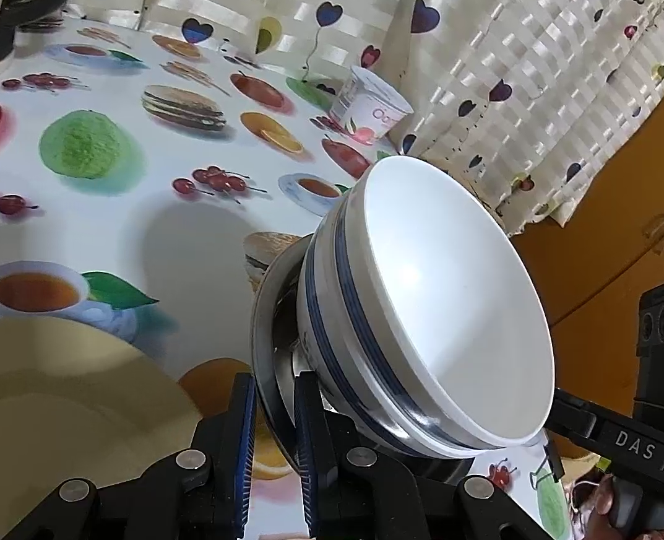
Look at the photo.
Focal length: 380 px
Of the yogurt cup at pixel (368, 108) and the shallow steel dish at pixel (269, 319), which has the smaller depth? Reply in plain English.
In the comparison between the yogurt cup at pixel (368, 108) and the shallow steel dish at pixel (269, 319), the closer to the camera is the shallow steel dish.
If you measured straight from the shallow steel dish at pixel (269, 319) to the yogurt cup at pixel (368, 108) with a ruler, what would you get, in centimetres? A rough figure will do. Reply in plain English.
As the crow flies, the shallow steel dish at pixel (269, 319) to the yogurt cup at pixel (368, 108) is 46 cm.
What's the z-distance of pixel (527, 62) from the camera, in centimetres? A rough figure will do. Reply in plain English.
Pixel (527, 62) lies at roughly 70 cm from the camera.
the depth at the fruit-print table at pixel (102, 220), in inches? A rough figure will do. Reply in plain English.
The distance from the camera to the fruit-print table at pixel (102, 220) is 8 in.
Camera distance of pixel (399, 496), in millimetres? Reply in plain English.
The estimated depth of pixel (399, 496) from the camera is 65 mm.
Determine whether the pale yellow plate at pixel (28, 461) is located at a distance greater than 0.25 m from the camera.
nope
